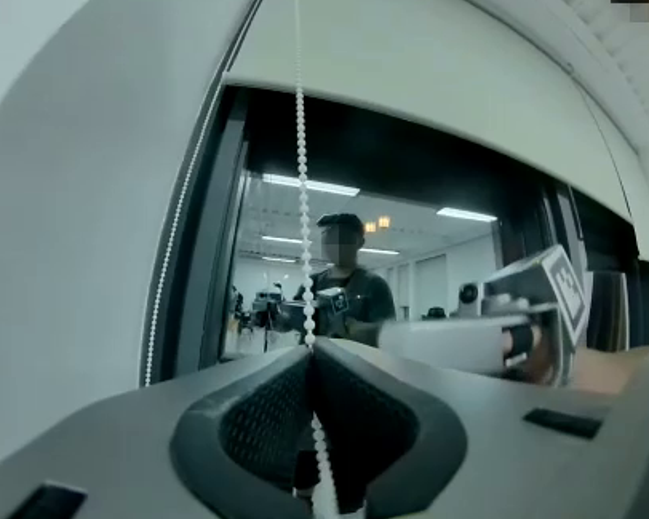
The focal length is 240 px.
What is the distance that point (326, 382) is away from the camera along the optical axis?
97mm

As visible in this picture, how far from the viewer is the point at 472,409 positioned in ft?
0.18

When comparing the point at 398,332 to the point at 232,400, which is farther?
the point at 398,332

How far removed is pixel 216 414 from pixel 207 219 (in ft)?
1.01

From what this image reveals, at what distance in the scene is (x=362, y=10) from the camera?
1.270 ft

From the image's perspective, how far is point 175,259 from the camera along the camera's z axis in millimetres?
274

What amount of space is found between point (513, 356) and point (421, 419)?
120 millimetres

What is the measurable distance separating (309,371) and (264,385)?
0.03 m

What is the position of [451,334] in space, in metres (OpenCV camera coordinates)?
(0.071, 0.043, 0.126)

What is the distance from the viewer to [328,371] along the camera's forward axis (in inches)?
3.76

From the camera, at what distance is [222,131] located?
1.083ft

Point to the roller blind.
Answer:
(433, 64)

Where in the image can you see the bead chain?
(302, 192)

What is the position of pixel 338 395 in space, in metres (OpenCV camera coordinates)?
(0.006, 0.054, 0.091)

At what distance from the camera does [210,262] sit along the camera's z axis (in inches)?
12.09

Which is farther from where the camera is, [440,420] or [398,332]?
[398,332]

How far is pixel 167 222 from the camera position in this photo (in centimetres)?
26.1
